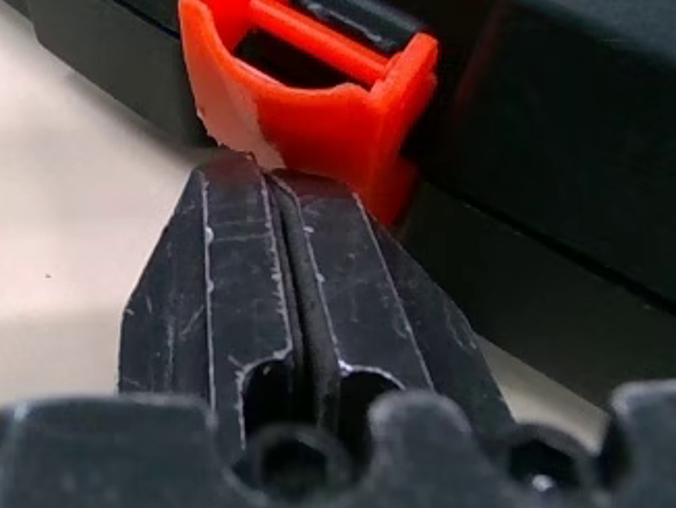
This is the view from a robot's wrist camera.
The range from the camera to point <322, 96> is 87 millimetres.
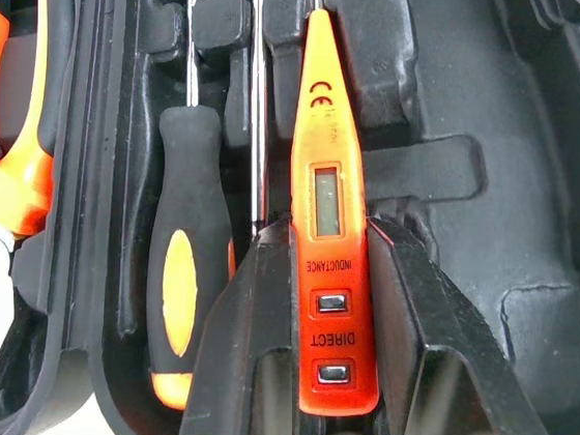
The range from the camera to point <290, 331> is 62 millimetres.
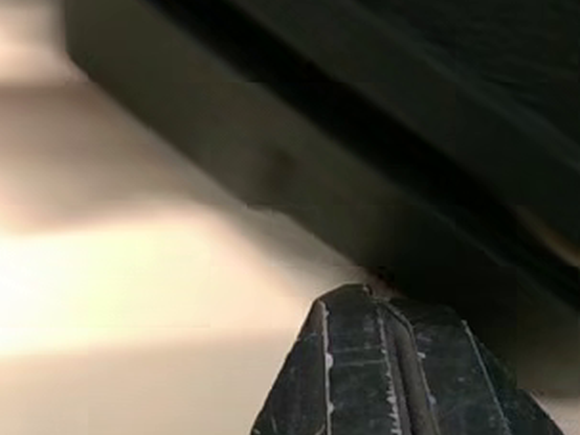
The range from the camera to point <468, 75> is 62 millimetres.
